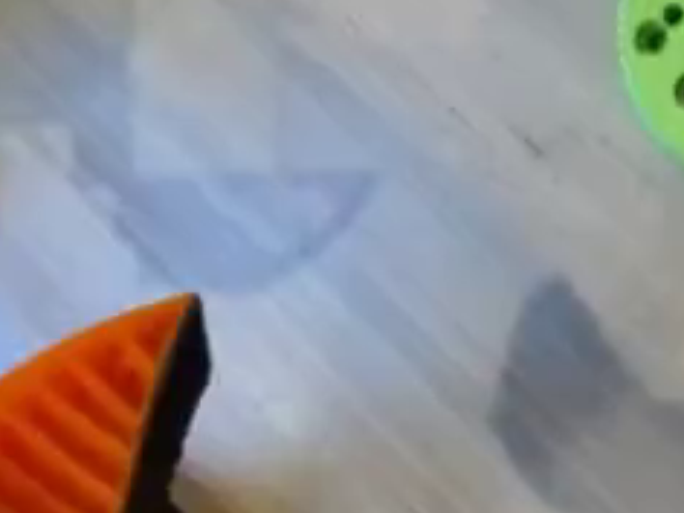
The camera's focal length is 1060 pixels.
**Has point (276, 259) got more than 650 millimetres of space between it and the camera? (yes/no)**
No.

**Say how far point (372, 146) is from point (224, 265). Report lengths in millimetres. Tell me briefly.**
The estimated distance from point (224, 265) to point (372, 146) is 75 millimetres.

**Find the depth of point (372, 146). Report lengths in millimetres. Tell me briefly.**
From the viewpoint of this photo, point (372, 146) is 367 millimetres away.

**Can you tell me which is farther away, point (224, 265) or point (615, 505)? Tell me briefly.**
Of point (224, 265) and point (615, 505), the one with the larger depth is point (224, 265).

**Verify: point (360, 279) has smaller depth from the camera than point (24, 433). (yes/no)**
No.

**How far away from the viewer does point (552, 343) sit in millimetres? Tell me briefly.**
In camera coordinates, point (552, 343) has a depth of 341 millimetres.

